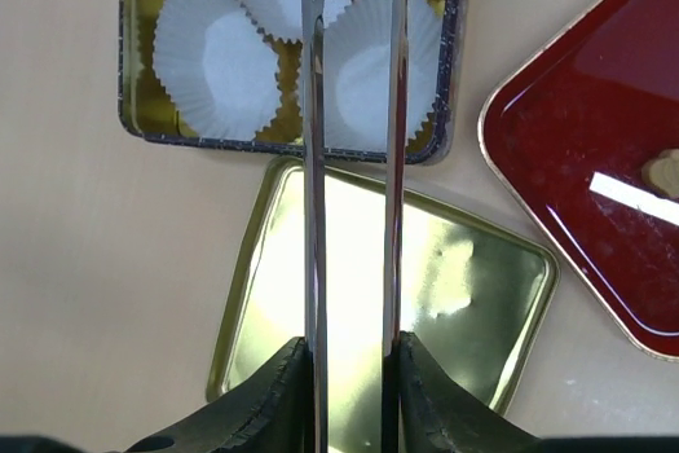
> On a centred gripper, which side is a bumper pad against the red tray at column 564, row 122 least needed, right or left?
left
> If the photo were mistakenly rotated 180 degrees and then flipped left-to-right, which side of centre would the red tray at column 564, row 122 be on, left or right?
right
